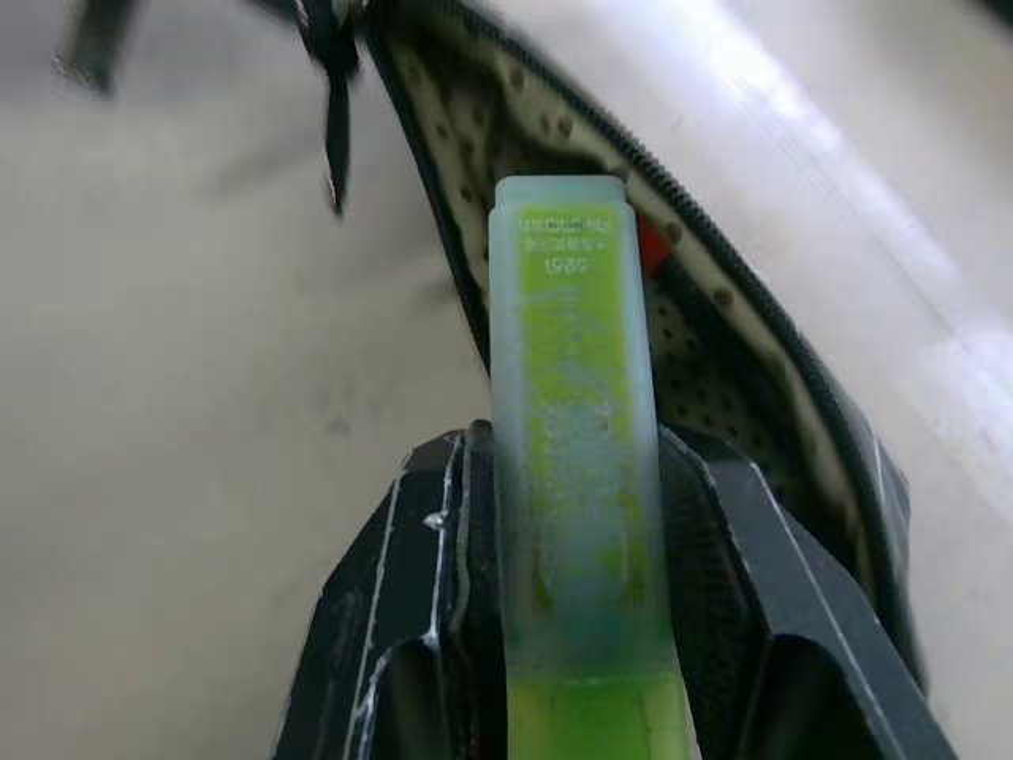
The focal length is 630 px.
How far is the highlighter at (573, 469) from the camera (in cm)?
8.9
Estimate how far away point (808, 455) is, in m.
0.101
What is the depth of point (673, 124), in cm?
23.0
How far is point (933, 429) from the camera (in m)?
0.199
